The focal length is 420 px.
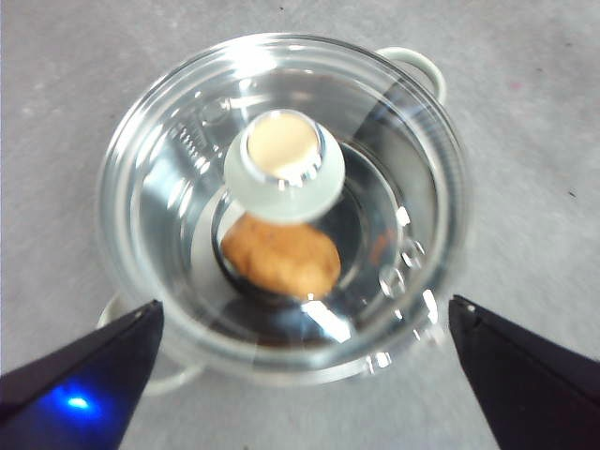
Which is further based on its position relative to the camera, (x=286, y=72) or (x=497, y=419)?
(x=286, y=72)

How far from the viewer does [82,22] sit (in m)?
0.499

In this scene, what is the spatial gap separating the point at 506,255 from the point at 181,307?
31.0cm

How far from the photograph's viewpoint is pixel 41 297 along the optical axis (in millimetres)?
399

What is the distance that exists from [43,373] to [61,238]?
381 millimetres

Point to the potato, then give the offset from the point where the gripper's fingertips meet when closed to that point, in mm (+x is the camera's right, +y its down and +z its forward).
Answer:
(281, 255), offset (-18, -5, 178)

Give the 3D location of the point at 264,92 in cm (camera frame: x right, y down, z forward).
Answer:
(-3.3, -10.4, 33.1)

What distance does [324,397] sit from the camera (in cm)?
37.5

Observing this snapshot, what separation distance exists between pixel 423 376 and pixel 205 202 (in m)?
0.249

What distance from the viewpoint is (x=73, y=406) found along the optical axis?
0.290ft

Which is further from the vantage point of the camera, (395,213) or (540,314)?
(540,314)

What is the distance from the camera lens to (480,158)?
17.57 inches

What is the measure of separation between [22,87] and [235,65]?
0.308 m

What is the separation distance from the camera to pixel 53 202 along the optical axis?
1.407 feet

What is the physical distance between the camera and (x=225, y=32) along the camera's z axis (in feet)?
1.626

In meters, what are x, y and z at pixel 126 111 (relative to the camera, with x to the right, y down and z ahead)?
(-0.196, -0.124, 0.463)

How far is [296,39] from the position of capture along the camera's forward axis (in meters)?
0.311

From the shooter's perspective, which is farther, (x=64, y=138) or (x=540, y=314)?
(x=64, y=138)
